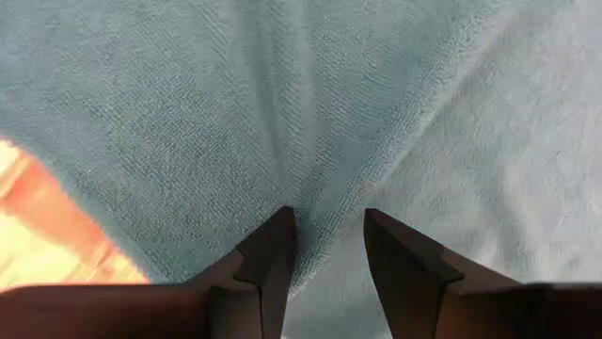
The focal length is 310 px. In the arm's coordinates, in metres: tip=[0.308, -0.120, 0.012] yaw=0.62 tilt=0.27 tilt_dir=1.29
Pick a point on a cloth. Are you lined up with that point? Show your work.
Cloth: pixel (208, 111)
Spot straight below the gripper: (331, 225)
Offset right in the picture: about -0.041 m
Offset up in the picture: about 0.040 m
Picture right, in the arm's axes = (cos(yaw), sin(yaw)) = (cos(0.62), sin(0.62)) = (0.814, 0.581)
Picture up, in the arm's axes = (-sin(yaw), cos(yaw)) = (-0.581, 0.814)
Move = offset right * picture right + offset up * picture up = -0.041 * (0.814, 0.581) + 0.040 * (-0.581, 0.814) = (-0.057, 0.009) m
New position = tip + move = (0.308, -0.120) + (-0.057, 0.009) = (0.251, -0.111) m
Length of the move = sqrt((-0.057)^2 + 0.009^2) = 0.058 m
Lined up (within 0.02 m)? 0.058 >= 0.02, so no
